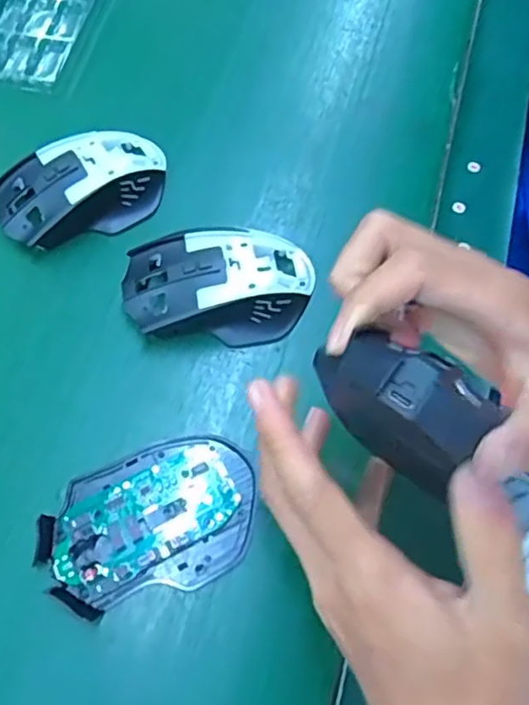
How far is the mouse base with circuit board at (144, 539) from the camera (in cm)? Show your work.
Endpoints: (35, 566), (254, 470)
Real span ≈ 12.6 cm
Span in pixels = √((254 - 35)² + (566 - 470)²) = 239 px
Focal length ≈ 650 px
Distance = focal length · real span / span in pixels = 650 · 12.6 / 239 = 34.3 cm
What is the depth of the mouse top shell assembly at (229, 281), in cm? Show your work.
Endpoints: (124, 273), (312, 296)
Real span ≈ 11.4 cm
Span in pixels = √((312 - 124)² + (296 - 273)²) = 189 px
Distance = focal length · real span / span in pixels = 650 · 11.4 / 189 = 39.2 cm
